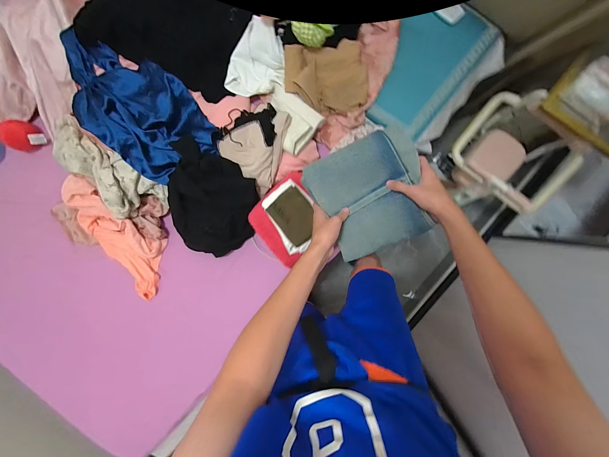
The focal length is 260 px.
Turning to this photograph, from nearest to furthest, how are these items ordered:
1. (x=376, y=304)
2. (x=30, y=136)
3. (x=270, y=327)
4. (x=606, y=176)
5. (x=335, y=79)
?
(x=270, y=327) < (x=376, y=304) < (x=335, y=79) < (x=30, y=136) < (x=606, y=176)

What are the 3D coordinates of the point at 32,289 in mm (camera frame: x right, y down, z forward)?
(-880, 198, 849)

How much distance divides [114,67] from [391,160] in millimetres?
794

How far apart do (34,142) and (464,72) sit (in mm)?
1381

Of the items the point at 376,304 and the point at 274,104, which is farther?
the point at 274,104

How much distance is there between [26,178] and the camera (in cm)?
104.9

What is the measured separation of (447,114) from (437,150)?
0.545m

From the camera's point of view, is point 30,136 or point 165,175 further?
point 30,136

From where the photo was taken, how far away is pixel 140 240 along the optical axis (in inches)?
34.35

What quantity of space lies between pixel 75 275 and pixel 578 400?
1.220 meters

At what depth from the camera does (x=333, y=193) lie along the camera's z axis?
0.519 metres

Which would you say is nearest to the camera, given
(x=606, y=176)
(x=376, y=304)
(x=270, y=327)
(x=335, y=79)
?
(x=270, y=327)

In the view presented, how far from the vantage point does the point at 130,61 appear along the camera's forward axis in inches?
29.05

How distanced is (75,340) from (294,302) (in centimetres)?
96.2

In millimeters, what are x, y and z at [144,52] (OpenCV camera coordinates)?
(-451, -497, 741)

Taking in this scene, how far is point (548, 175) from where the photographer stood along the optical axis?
3.514 feet

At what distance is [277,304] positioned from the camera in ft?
1.314

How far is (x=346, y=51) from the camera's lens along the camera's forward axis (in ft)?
2.454

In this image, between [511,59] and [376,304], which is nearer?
[376,304]

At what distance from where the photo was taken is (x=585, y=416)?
239 millimetres

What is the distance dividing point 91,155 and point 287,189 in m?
0.611

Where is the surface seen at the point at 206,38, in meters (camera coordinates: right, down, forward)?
(-0.291, -0.563, 0.777)

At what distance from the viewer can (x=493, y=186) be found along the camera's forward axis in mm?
838
